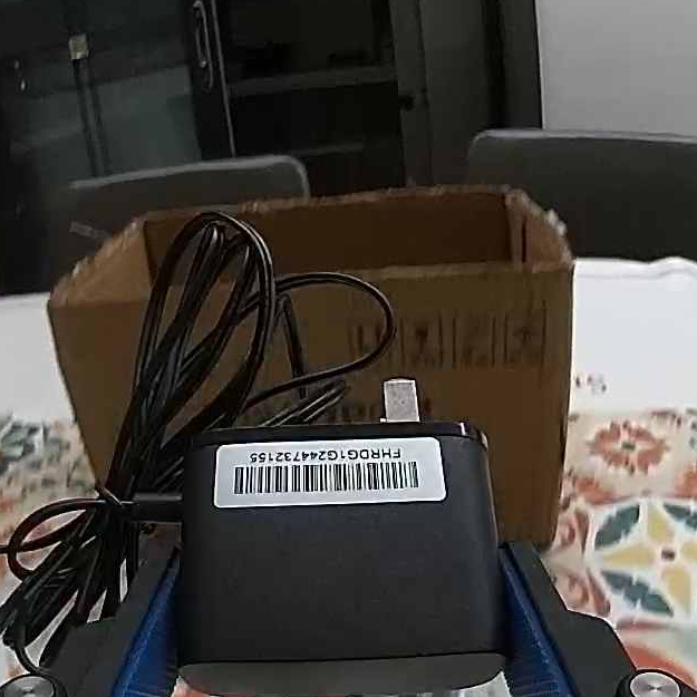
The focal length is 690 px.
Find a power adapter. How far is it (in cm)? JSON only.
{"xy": [341, 551], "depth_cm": 10.1}
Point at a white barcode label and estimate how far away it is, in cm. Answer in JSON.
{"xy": [341, 471], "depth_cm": 10.8}
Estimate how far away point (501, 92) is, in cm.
146.6
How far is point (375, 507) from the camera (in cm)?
10.4
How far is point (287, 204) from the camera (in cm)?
40.7
